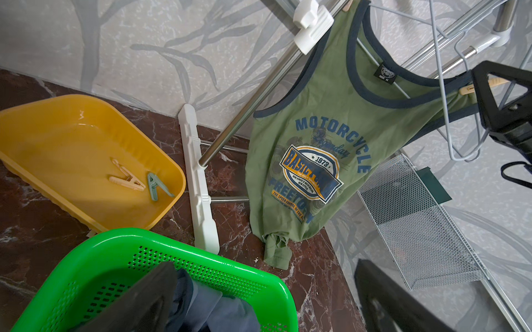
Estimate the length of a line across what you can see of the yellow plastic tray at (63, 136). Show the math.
Real size ≈ 17.8 cm
Edges: (54, 202), (120, 113)
Size in the image = √((120 − 54)² + (202 − 113)²) = 111 px
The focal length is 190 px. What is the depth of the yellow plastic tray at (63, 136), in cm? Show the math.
Depth = focal length × real size / size in the image = 190 × 17.8 / 111 = 30.5 cm
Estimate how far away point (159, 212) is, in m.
0.333
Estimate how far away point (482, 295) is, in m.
0.516
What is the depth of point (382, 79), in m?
0.360
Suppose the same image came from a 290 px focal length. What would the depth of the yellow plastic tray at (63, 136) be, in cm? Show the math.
Depth = focal length × real size / size in the image = 290 × 17.8 / 111 = 46.5 cm
